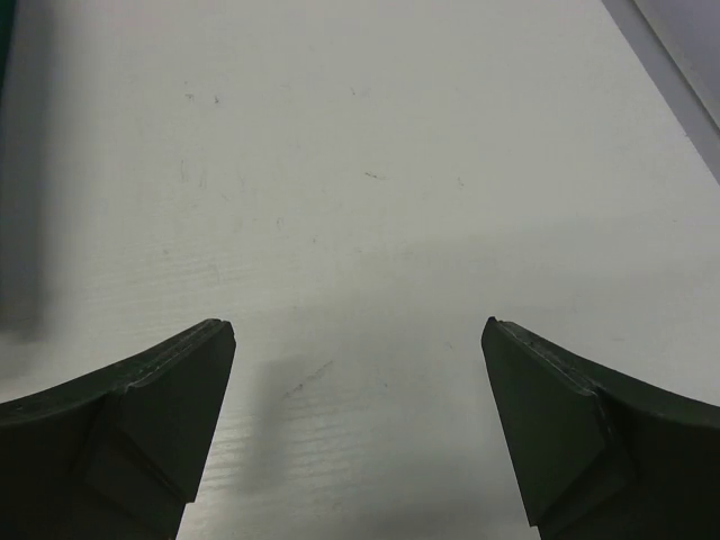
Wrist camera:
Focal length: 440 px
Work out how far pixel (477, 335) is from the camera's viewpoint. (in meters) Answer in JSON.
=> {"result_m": 0.192}
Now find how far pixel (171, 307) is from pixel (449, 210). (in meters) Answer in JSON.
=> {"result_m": 0.139}
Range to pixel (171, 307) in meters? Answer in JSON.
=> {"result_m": 0.198}
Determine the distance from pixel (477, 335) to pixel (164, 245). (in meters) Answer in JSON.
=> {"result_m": 0.152}
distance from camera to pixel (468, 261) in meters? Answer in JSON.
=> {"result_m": 0.208}
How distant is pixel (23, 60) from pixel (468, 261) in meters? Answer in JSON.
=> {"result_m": 0.292}
